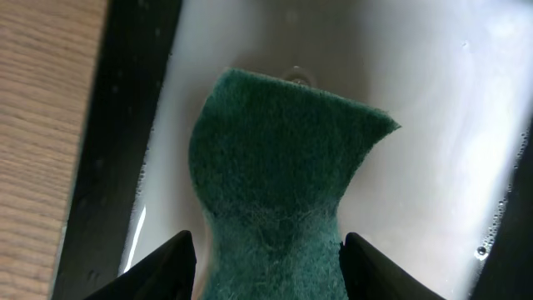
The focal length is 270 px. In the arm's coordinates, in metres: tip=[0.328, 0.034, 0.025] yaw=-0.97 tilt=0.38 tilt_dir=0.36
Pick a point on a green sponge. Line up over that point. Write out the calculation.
Green sponge: at (284, 138)
Spot straight below the gripper: (264, 242)
Gap right in the picture ≈ 0.005 m
Gap up in the picture ≈ 0.038 m
Picture right, in the arm's axes = (cos(yaw), sin(yaw)) = (cos(-0.97), sin(-0.97)) = (0.565, -0.825)
Picture up, in the arm's axes = (-sin(yaw), cos(yaw)) = (0.825, 0.565)
Move = gap right × picture right + gap up × picture up = 0.005 × (0.565, -0.825) + 0.038 × (0.825, 0.565) = (0.034, 0.017) m
Goal = tip + move = (0.328, 0.034) + (0.034, 0.017) = (0.362, 0.051) m
Distance to move = √(0.034² + 0.017²) = 0.038 m
Lined up before moving (within 0.02 m)? 0.038 ≥ 0.02, so no
